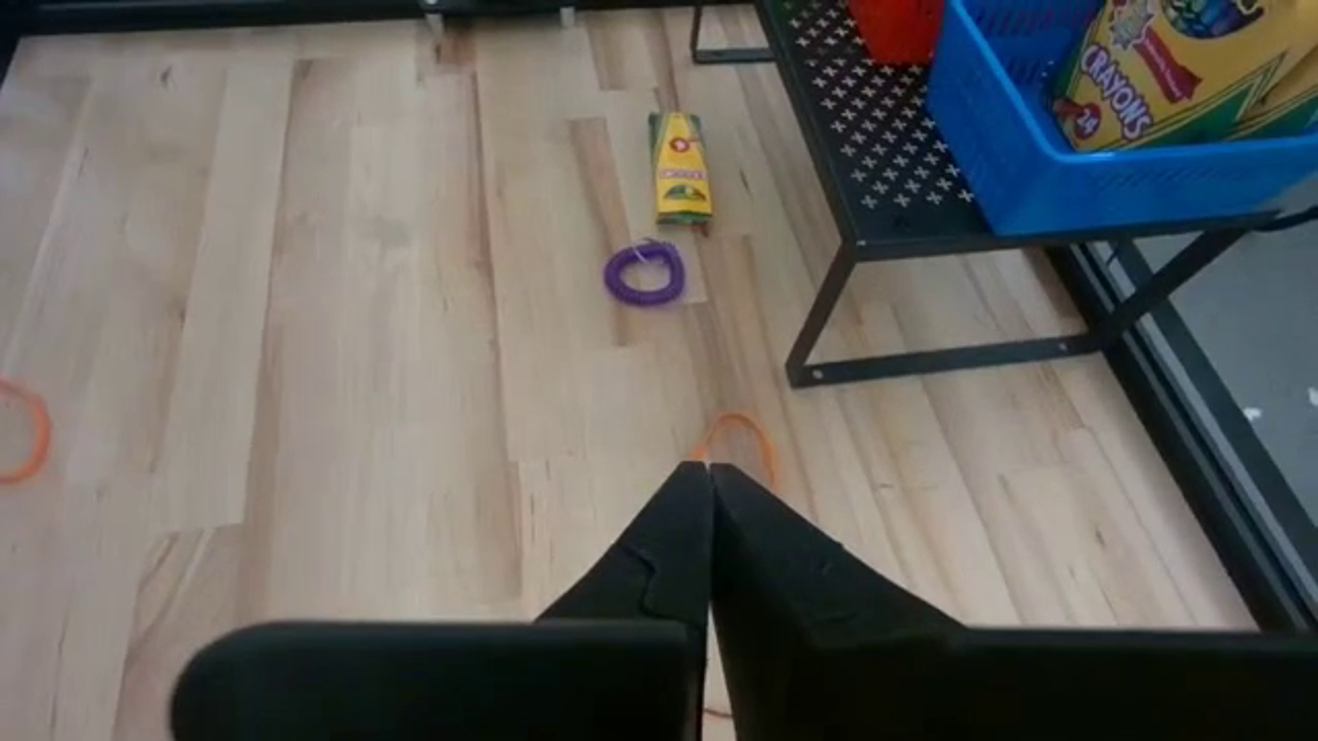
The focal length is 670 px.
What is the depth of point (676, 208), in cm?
44.9
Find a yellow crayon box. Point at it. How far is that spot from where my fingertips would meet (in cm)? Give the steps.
Where the fingertips would meet: at (718, 489), depth ≈ 10.9 cm
Yellow crayon box: at (680, 169), depth ≈ 46.4 cm
Forward = object depth - fingertip depth = 46.4 - 10.9 = 35.5 cm
Right of the fingertips ≈ 0.8 cm
Down from the fingertips ≈ -16.2 cm
Straight-line distance = √(forward² + right² + down²) = √(35.5² + 0.8² + (-16.2)²) = 39.0 cm
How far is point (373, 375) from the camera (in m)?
0.389
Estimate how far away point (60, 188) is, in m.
0.435
